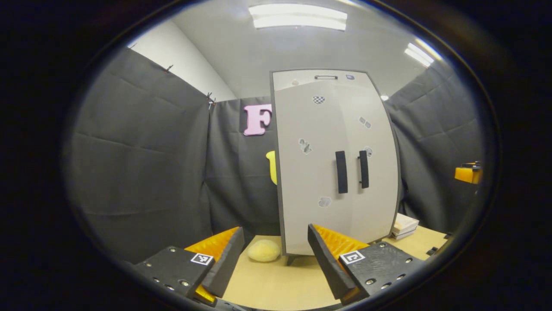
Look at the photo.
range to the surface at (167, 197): 66.7 centimetres
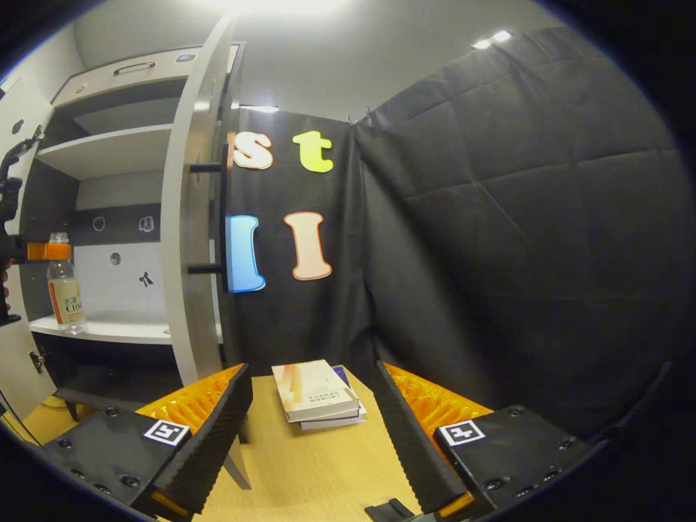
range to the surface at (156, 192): 58.5 centimetres
